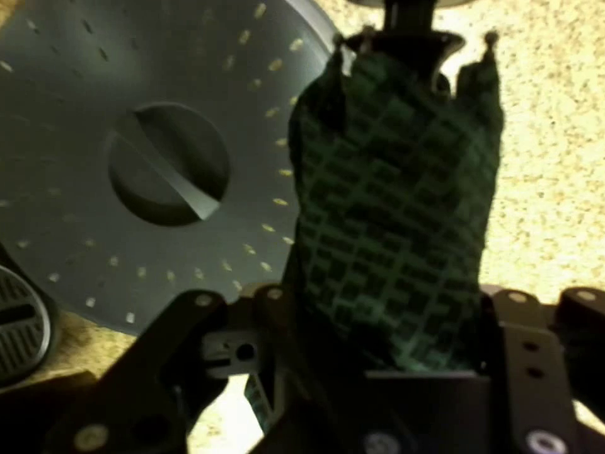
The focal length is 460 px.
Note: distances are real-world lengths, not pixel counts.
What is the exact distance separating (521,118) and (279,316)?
0.993 feet

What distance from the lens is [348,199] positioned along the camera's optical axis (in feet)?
0.346

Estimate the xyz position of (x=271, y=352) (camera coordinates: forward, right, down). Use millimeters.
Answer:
(118, -8, 32)

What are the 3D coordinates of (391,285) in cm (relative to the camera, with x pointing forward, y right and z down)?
(10.5, 2.0, 1.3)

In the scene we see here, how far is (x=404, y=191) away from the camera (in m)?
0.103

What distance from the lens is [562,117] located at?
0.351 m

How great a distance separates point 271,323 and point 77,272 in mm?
188

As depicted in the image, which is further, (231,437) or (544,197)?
(231,437)

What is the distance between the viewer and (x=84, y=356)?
0.354 m

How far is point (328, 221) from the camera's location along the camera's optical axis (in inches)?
4.24

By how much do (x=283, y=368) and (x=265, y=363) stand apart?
2.2 cm

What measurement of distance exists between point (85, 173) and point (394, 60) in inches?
7.71

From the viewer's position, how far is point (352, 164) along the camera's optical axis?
4.09 inches

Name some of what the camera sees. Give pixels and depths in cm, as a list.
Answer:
- umbrella (399, 207): 10.3 cm

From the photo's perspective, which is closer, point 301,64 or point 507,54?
point 301,64

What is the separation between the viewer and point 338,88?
0.347 ft

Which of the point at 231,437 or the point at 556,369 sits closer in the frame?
the point at 556,369

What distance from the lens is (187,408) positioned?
8.4 centimetres
